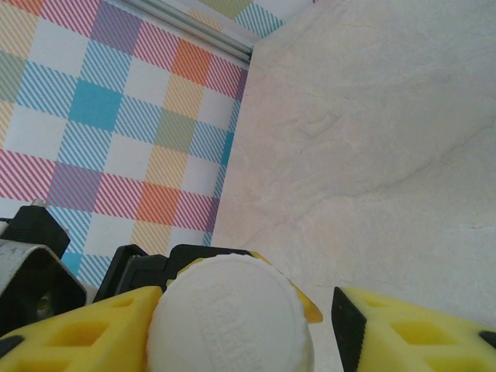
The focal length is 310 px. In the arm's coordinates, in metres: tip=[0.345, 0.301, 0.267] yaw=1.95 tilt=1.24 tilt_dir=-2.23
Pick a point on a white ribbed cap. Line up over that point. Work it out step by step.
White ribbed cap: pixel (229, 315)
Spot straight below the gripper: (249, 301)
Gap right in the picture ≈ 0.009 m, ignoring height (the point only appears left of the landing spot because of the viewpoint)
Gap up in the picture ≈ -0.005 m
Picture right, in the arm's axes = (cos(yaw), sin(yaw)) = (cos(1.95), sin(1.95)) = (-0.370, 0.929)
Picture up, in the arm's axes = (-sin(yaw), cos(yaw)) = (-0.929, -0.370)
Move = gap right × picture right + gap up × picture up = 0.009 × (-0.370, 0.929) + (-0.005) × (-0.929, -0.370) = (0.001, 0.010) m
Target = tip + move = (0.345, 0.301) + (0.001, 0.010) = (0.346, 0.311) m
Length of the move = √(0.001² + 0.010²) = 0.010 m
Lined up before moving (within 0.02 m)? 0.010 < 0.02, so yes
